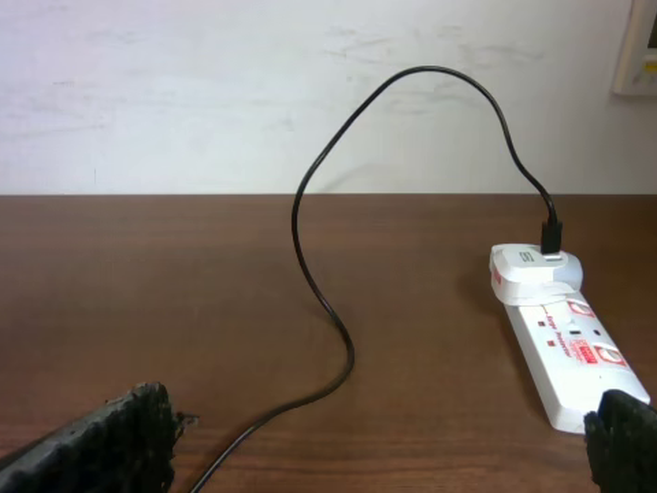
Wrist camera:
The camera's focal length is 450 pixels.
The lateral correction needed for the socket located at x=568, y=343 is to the right.
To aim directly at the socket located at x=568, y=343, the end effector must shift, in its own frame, down.
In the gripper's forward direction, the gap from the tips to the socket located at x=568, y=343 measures 0.190 m.
